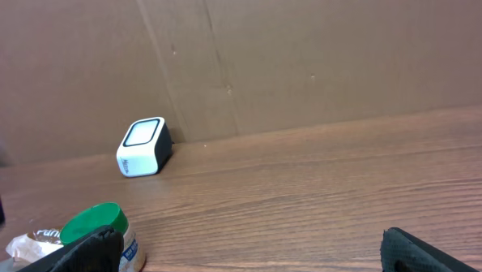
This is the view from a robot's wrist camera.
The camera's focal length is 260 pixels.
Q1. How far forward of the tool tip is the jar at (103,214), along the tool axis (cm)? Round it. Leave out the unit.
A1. 17

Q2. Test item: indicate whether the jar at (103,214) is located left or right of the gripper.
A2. left

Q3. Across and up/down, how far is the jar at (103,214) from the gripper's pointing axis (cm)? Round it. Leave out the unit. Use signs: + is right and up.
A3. -18, -13

